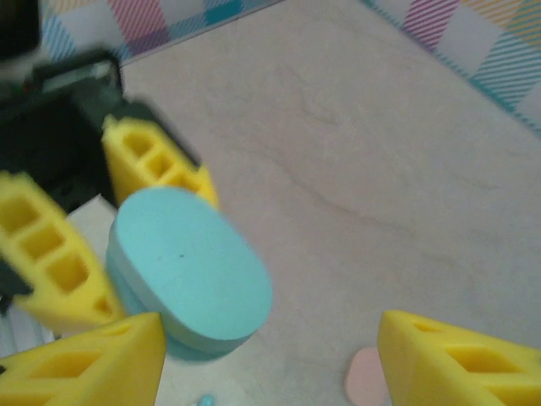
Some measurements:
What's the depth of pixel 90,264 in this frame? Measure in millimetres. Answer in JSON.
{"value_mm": 108}
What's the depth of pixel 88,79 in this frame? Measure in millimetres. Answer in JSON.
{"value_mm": 132}
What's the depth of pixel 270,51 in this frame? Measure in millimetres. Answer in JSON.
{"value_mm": 608}
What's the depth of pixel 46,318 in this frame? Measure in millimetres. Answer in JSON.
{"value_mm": 101}
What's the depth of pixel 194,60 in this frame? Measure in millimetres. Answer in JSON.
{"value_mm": 603}
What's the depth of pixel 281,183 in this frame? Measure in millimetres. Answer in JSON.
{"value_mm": 475}
